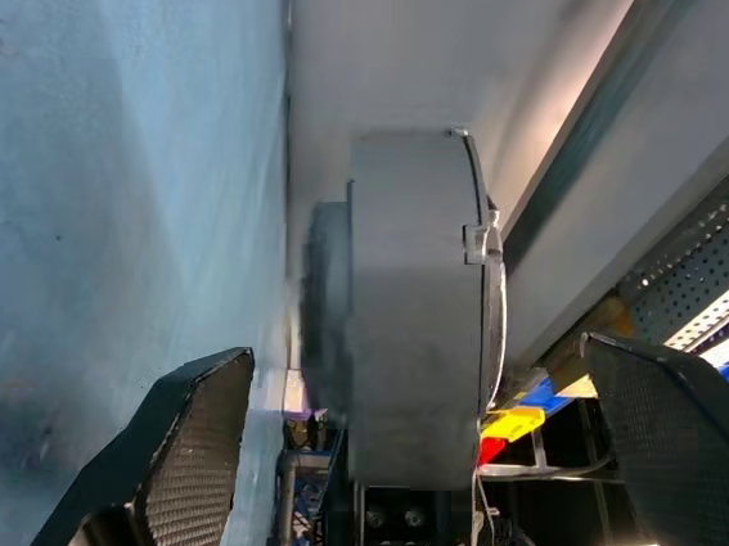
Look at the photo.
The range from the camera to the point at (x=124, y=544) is 0.060 metres.
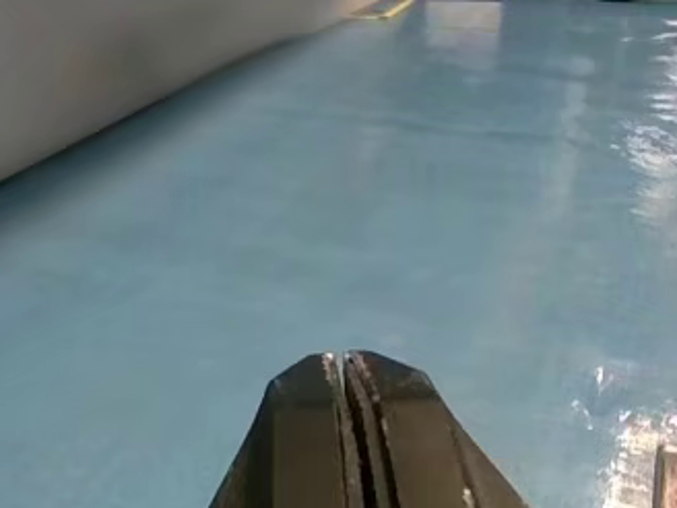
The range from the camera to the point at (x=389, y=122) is 0.624 metres.
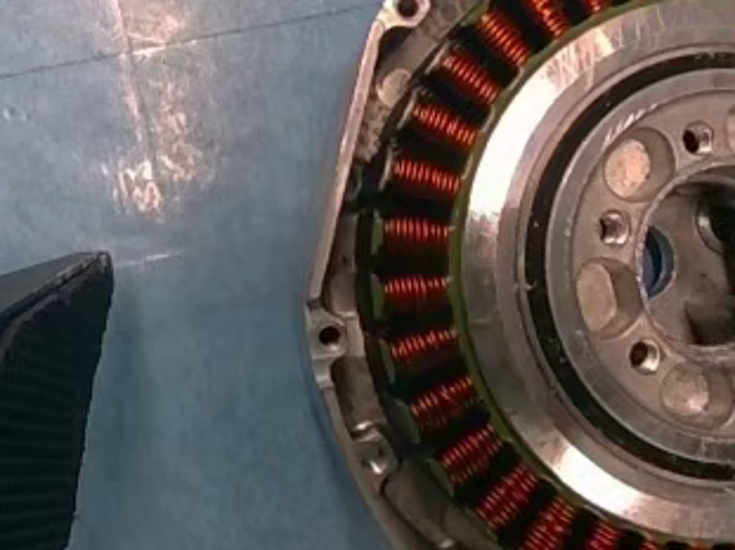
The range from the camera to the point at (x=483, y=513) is 0.105 metres.
